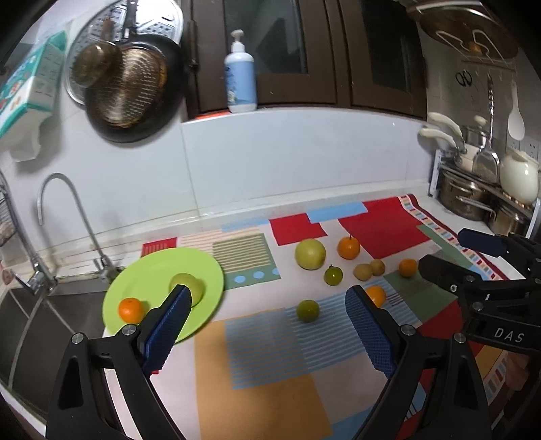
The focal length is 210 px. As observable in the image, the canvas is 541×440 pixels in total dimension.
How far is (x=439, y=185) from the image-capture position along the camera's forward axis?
51.2cm

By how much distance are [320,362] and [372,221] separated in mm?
344

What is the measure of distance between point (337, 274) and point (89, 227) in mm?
455

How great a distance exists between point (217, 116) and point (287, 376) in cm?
43.0

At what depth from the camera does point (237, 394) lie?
16.9cm

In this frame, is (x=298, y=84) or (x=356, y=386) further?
(x=298, y=84)

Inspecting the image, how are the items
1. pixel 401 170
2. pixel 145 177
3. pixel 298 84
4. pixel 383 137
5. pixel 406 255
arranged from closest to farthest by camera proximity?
1. pixel 406 255
2. pixel 145 177
3. pixel 298 84
4. pixel 383 137
5. pixel 401 170

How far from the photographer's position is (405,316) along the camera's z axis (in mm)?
225

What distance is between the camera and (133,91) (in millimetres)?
244

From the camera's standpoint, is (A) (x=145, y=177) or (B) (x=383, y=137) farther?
(B) (x=383, y=137)

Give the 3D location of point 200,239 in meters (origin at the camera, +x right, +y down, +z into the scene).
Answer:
(-0.144, 0.019, 0.426)

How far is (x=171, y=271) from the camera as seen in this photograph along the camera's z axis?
1.114 feet

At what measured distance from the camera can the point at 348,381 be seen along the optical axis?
6.65 inches

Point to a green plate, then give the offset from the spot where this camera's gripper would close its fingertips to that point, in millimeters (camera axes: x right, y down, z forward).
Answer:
(148,270), offset (-225, 42, 211)

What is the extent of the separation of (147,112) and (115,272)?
1.090 feet

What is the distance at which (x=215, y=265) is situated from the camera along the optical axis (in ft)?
1.092

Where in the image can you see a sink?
[30,325]

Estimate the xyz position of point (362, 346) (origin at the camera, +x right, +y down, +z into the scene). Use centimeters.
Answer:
(11.4, 14.0, 20.4)

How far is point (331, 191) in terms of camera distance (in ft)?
1.582
